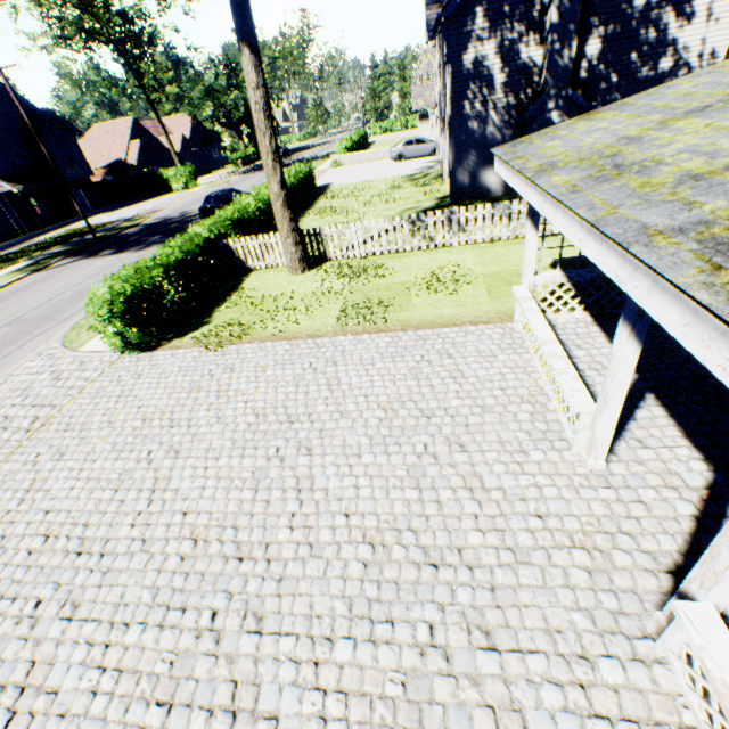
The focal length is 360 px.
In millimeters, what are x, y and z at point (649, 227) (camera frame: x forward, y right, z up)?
(2590, 2027, 975)

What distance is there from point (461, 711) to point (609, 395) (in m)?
3.55

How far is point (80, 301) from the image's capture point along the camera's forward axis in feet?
48.0

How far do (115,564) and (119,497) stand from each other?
4.18 ft

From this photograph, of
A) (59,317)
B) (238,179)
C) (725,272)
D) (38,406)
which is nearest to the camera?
(725,272)

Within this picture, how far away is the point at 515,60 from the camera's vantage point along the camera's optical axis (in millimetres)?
14617

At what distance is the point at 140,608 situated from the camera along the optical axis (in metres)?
4.46

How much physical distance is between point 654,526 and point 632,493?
44 cm

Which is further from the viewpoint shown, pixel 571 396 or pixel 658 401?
pixel 658 401

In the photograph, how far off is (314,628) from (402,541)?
4.48 ft

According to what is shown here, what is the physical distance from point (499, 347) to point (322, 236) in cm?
819

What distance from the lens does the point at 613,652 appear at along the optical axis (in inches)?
136

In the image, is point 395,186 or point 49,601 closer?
point 49,601

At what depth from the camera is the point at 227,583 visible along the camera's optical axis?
179 inches

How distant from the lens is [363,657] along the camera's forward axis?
146 inches

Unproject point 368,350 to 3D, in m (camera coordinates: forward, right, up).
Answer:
(8.35, 0.09, 0.33)

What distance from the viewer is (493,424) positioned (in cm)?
596

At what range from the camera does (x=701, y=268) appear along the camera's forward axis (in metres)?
2.04

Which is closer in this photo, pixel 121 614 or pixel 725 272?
pixel 725 272

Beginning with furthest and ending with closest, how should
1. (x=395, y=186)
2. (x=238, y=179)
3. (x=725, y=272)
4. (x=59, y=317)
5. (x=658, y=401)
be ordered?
(x=238, y=179), (x=395, y=186), (x=59, y=317), (x=658, y=401), (x=725, y=272)

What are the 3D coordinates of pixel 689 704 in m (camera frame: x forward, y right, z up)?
(3.07, 2.74, -2.86)

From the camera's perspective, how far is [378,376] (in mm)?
7492

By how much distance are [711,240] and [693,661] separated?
11.1 feet
